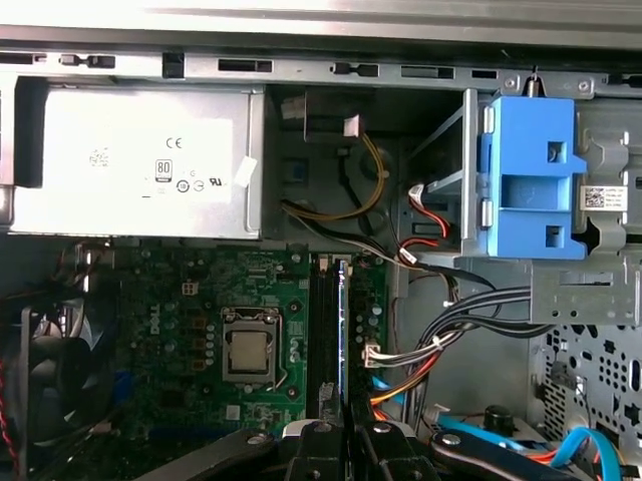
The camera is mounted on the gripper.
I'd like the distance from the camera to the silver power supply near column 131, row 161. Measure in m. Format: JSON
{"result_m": 0.206}
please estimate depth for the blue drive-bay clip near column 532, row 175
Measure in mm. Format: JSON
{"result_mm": 198}
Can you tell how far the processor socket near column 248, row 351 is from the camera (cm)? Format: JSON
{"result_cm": 34.3}
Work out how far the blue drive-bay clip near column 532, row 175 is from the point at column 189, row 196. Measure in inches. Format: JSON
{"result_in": 6.9}
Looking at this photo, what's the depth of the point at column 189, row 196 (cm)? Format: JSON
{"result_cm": 20.6}
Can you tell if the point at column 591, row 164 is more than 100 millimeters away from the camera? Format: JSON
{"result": true}
